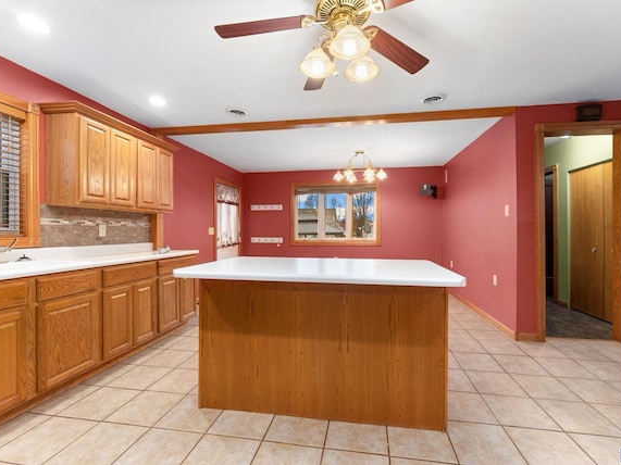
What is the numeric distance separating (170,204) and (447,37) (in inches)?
128

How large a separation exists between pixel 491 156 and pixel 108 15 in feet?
12.6

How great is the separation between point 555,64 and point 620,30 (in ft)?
1.31

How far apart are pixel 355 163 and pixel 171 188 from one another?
3204mm

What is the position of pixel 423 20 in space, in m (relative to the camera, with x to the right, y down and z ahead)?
(0.70, -1.31, 1.78)

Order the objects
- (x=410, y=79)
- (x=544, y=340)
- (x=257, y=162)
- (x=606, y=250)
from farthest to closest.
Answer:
1. (x=257, y=162)
2. (x=606, y=250)
3. (x=544, y=340)
4. (x=410, y=79)

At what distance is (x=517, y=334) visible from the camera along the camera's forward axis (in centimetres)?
298

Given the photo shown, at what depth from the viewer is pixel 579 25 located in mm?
1784

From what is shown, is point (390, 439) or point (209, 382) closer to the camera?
point (390, 439)

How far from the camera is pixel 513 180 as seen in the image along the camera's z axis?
3.00 metres

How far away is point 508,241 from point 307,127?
2.62 meters

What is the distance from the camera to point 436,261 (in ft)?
18.6

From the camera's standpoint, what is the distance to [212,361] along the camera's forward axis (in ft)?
6.39

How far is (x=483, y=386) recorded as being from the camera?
216cm

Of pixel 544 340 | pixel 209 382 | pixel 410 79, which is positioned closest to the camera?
pixel 209 382

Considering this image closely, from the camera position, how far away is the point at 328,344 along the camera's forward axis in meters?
1.80

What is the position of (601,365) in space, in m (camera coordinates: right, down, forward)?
(2.49, 1.14, 2.42)

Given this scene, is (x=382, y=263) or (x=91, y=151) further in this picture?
(x=91, y=151)

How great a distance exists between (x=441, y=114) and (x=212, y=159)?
3.65 m

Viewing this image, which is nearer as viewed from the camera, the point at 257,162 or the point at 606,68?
the point at 606,68

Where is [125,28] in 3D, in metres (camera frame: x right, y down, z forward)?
(-1.18, -1.31, 1.94)

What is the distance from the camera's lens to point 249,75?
8.12 ft

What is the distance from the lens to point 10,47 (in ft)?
7.01
